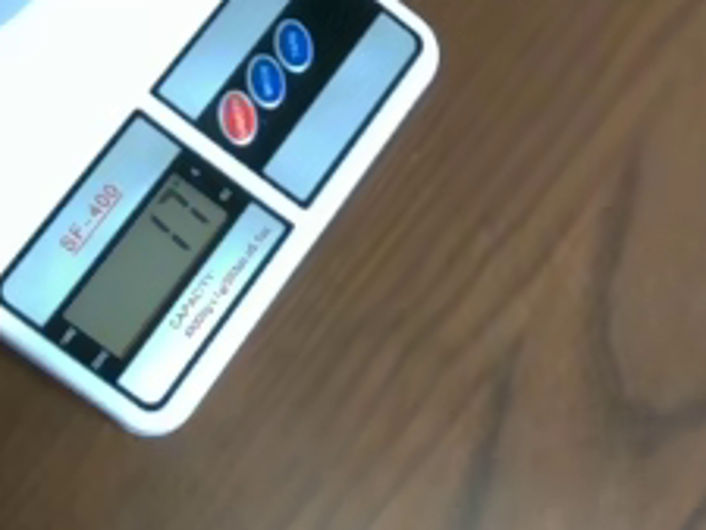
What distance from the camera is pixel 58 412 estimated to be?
27.6 centimetres

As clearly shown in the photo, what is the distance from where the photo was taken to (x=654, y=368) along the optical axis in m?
0.32

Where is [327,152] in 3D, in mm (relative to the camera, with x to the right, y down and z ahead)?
(-8, -32, 302)

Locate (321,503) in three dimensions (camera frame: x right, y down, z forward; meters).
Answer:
(-0.009, 0.068, 0.283)

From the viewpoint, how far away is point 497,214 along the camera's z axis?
1.062ft

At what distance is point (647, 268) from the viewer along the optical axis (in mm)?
328

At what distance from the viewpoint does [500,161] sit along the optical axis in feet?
1.08

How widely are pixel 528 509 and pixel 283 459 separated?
73mm

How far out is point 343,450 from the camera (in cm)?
29.0

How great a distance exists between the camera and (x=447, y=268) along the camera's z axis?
314 mm

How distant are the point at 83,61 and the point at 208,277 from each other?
70 millimetres

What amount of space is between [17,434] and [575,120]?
0.20m

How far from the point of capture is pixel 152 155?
0.934 feet

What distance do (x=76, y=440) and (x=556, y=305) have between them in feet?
0.49

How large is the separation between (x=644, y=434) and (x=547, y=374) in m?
0.03

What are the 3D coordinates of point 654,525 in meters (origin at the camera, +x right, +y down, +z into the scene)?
(0.088, 0.077, 0.302)

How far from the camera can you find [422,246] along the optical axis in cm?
31.5

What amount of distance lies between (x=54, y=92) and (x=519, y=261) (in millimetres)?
146
